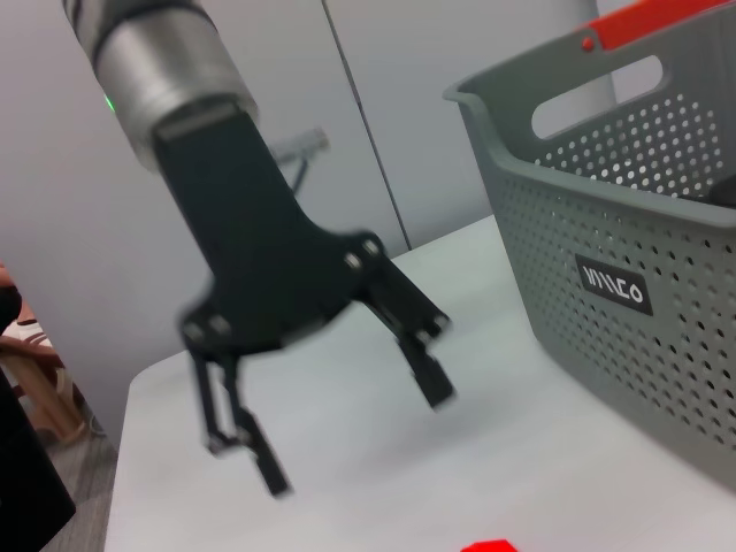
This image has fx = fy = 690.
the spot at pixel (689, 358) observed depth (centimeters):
31.6
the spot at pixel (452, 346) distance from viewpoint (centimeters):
55.0
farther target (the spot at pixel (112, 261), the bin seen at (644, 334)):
spot at pixel (112, 261)
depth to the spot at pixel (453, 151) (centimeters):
78.1
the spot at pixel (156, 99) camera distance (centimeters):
32.9
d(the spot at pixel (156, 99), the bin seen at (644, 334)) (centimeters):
25.8
